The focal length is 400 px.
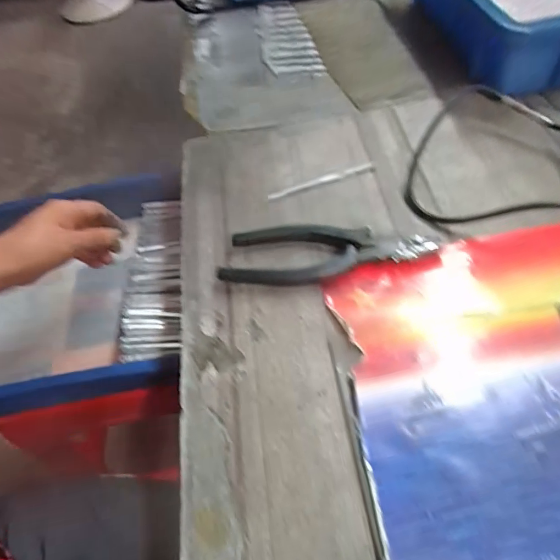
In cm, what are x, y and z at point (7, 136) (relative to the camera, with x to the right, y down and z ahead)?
(-101.7, -53.7, 159.2)

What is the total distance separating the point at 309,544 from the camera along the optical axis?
215 millimetres

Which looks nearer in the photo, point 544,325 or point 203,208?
point 544,325

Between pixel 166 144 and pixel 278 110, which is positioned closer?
pixel 278 110

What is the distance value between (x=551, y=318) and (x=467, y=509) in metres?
0.142

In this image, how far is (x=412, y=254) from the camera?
298 millimetres

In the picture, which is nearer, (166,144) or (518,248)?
(518,248)

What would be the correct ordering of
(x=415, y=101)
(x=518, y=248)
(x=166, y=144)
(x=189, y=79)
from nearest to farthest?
(x=518, y=248) < (x=415, y=101) < (x=189, y=79) < (x=166, y=144)

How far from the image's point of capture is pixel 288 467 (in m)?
0.238

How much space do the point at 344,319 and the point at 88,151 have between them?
1.499 m

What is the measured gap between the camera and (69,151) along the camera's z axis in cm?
150.2

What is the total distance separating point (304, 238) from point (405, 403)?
14.9cm

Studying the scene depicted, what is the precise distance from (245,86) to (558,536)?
482mm

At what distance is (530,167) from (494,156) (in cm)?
3.2

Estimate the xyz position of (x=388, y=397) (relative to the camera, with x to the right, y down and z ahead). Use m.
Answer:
(0.069, 0.074, 0.249)

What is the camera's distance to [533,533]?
0.661 ft

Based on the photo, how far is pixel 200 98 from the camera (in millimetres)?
471

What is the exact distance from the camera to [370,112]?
0.418m

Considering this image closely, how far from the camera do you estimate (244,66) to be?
49.0 cm

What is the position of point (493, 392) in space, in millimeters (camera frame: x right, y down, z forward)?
(135, 71, 244)

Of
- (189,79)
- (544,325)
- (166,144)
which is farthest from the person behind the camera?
(166,144)

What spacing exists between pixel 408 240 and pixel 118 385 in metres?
0.332

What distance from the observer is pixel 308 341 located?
281 millimetres
